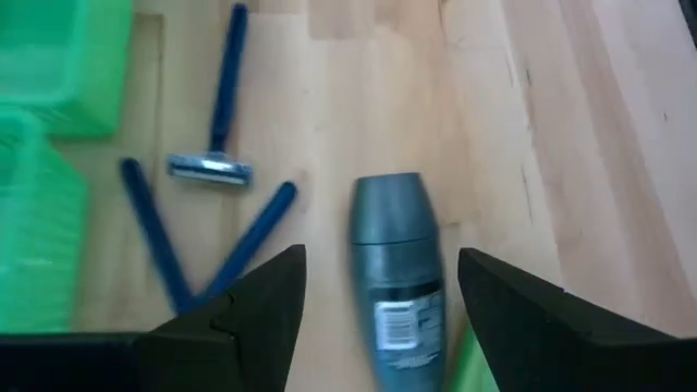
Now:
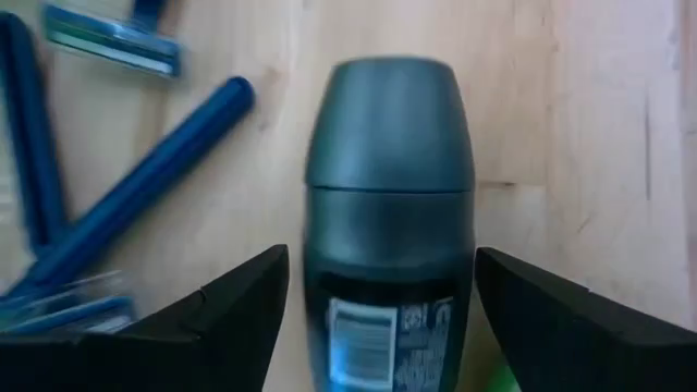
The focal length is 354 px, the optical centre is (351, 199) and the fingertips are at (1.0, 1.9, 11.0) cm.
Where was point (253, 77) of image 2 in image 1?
[294, 179]
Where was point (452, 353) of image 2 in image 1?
[443, 321]
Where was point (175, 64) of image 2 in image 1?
[247, 178]
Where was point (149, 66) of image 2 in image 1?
[231, 182]
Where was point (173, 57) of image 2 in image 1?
[246, 174]
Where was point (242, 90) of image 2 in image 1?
[292, 190]
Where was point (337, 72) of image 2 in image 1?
[359, 183]
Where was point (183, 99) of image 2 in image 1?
[249, 198]
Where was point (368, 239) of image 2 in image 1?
[391, 267]
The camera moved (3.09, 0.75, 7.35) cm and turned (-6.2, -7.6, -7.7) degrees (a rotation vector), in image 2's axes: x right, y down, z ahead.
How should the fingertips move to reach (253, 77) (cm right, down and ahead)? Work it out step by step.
Same point in image 1: (294, 179)
Lens distortion: small
Corrected for the turn = (294, 179) rotated by (6.2, 7.6, 7.7) degrees = (347, 136)
Shift in x = 347 − 253 = 94 px
Pixels from centre = 347 − 351 = -4 px
Depth = (focal length × move right − pixels from centre × move ahead) ÷ shift = (354 × 3.09 − (-4) × 7.35) ÷ 94 = (1093.86 − (-29.4)) ÷ 94 = 1123.26 ÷ 94 = 11.9 cm
Right of the camera = (x − centre x) × depth ÷ focal length = (253 − 351) × 11.9 ÷ 354 = -3.3 cm
Down from the camera = (y − centre y) × depth ÷ focal length = (77 − 199) × 11.9 ÷ 354 = -4.1 cm
From the fingertips = (right, down, depth) − fingertips = (-3.3, -4.1, 11.9) − (1.0, 1.9, 11.0) = (-4.3, -6.0, 0.9) cm
Would closing now pinch that exact spot? no
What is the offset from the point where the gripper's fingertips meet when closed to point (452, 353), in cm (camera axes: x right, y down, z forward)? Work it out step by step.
Same point in image 1: (443, 321)
Lens distortion: small
Corrected for the turn = (443, 321) rotated by (6.2, 7.6, 7.7) degrees = (476, 298)
Shift in y = 298 − 353 = -55 px
Pixels from centre = 298 − 199 = 99 px
Depth = (focal length × move down − pixels from centre × move ahead) ÷ shift = (354 × 0.75 − 99 × 7.35) ÷ (-55) = (265.5 − 727.65) ÷ (-55) = -462.15 ÷ (-55) = 8.4 cm
Right of the camera = (x − centre x) × depth ÷ focal length = (452 − 351) × 8.4 ÷ 354 = 2.4 cm
Down from the camera = (y − centre y) × depth ÷ focal length = (353 − 199) × 8.4 ÷ 354 = 3.7 cm
From the fingertips = (right, down, depth) − fingertips = (2.4, 3.7, 8.4) − (1.0, 1.9, 11.0) = (1.4, 1.8, -2.6) cm
Would closing now pinch that exact spot? maybe
